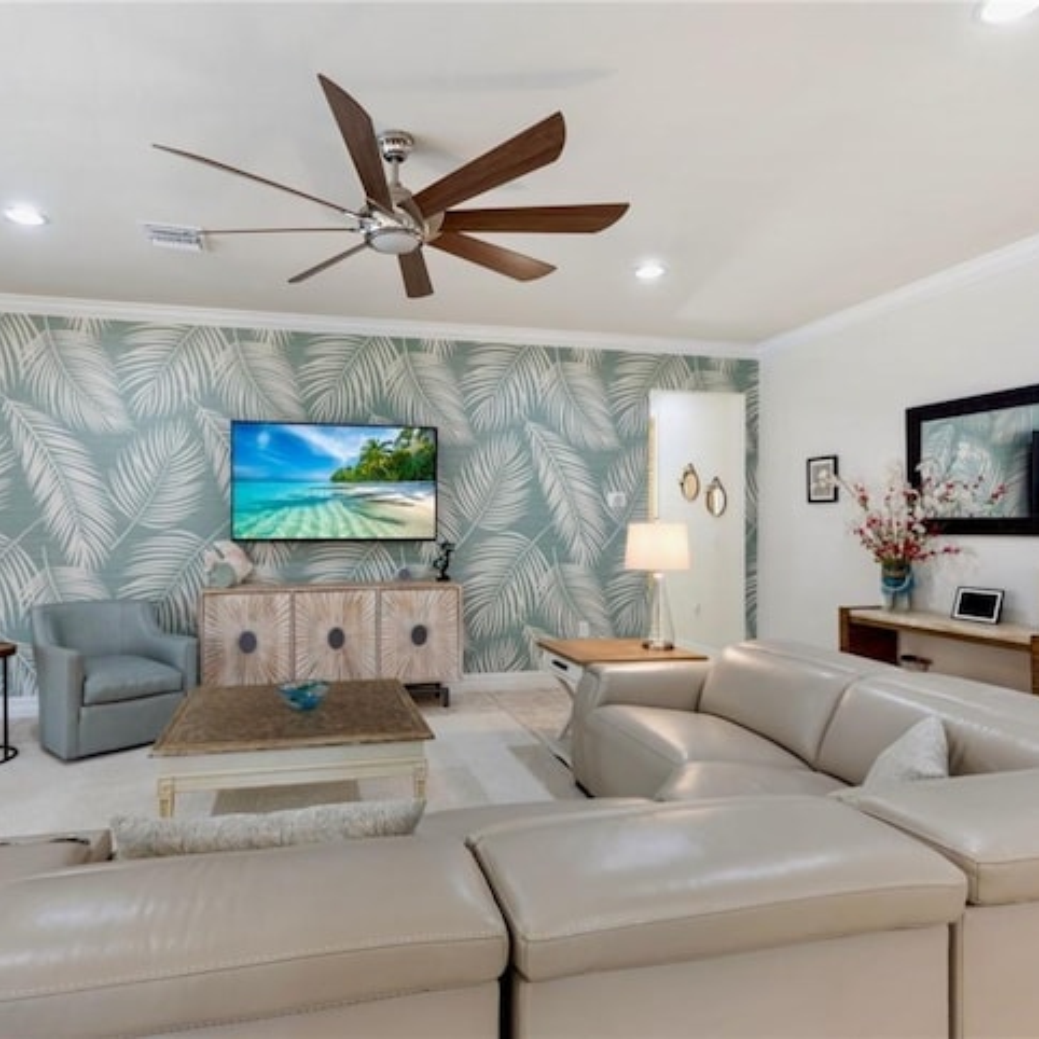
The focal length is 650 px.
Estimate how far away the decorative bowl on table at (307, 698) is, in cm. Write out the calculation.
Opposite edges: (280, 693), (328, 687)
Real size ≈ 20.9 cm
Apparent size = √((328 - 280)² + (693 - 687)²) = 48 px
Depth = focal length × real size / apparent size = 650 × 20.9 / 48 = 283.0 cm
